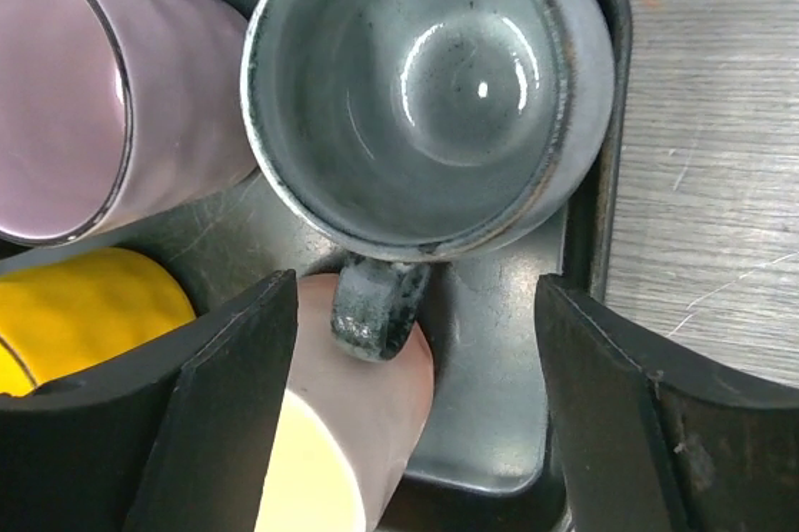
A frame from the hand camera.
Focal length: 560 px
Left or right: which way must the jaws travel to line up with the tray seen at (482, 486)?
=> right
